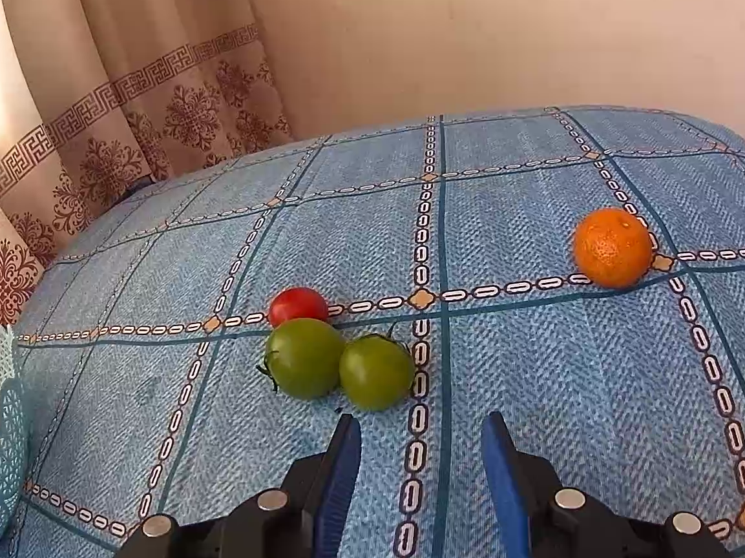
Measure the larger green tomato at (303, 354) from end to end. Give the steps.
Real size ≈ 3.3 cm
Edges: (296, 397), (310, 318)
Size in the image = √((310 - 296)² + (397 - 318)²) = 80 px
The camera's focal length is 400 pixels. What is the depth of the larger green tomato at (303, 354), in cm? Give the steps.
Distance = focal length × real size / size in the image = 400 × 3.3 / 80 = 16.5 cm
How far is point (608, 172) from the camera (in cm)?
24.1
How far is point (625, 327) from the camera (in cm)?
15.8
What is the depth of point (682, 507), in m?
0.104
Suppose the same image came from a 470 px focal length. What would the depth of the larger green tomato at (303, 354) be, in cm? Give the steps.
Distance = focal length × real size / size in the image = 470 × 3.3 / 80 = 19.4 cm
